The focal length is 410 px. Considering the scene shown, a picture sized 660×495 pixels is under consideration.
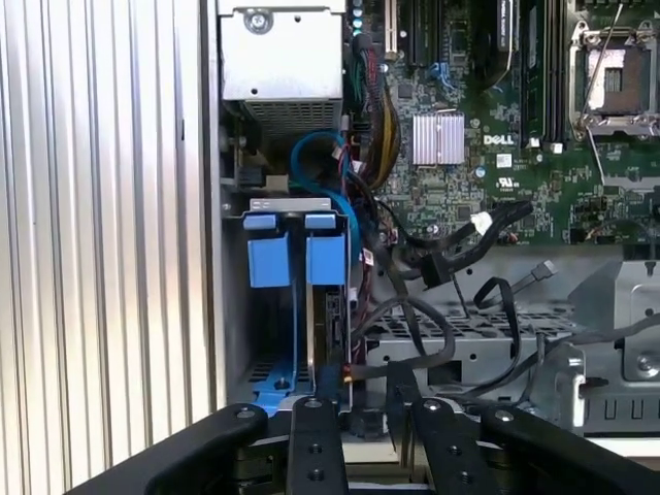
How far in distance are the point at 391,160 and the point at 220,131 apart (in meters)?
0.12

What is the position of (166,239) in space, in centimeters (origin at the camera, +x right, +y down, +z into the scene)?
(-15.5, -1.2, 38.3)

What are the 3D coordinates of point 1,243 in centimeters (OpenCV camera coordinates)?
(-31.3, -0.8, 38.3)

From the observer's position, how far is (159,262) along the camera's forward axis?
15.13 inches

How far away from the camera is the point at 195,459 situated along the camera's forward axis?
0.293 feet

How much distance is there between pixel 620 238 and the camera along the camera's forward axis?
0.36m

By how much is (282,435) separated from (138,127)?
1.177 feet

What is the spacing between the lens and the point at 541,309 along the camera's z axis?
0.38 metres

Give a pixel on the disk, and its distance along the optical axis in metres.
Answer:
(310,259), 0.223 metres

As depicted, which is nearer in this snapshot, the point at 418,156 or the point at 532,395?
the point at 532,395

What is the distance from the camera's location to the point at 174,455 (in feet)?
0.29

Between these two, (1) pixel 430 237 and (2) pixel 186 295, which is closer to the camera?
(1) pixel 430 237

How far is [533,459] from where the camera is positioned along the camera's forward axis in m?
0.09

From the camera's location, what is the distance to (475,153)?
355 mm

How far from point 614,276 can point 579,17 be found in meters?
0.23

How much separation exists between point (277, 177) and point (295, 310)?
9.0 centimetres

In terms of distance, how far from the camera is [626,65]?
13.75 inches

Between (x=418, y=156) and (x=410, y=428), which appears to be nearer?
(x=410, y=428)
